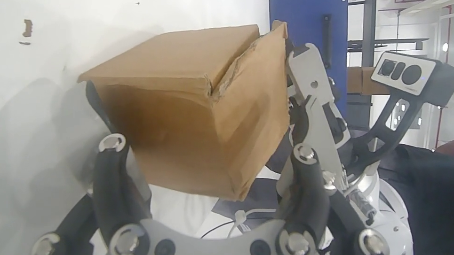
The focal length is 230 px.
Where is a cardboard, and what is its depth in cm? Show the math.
Location: (361, 84)
Endpoints: (368, 67), (368, 94)
Size in the image = 94 - 67 = 27 px
Actual size ~ 8.7 cm
Depth = focal length * actual size / size in the image = 230 * 8.7 / 27 = 74.1 cm
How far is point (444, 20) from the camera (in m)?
5.556
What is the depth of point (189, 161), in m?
0.113
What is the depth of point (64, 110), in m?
0.116
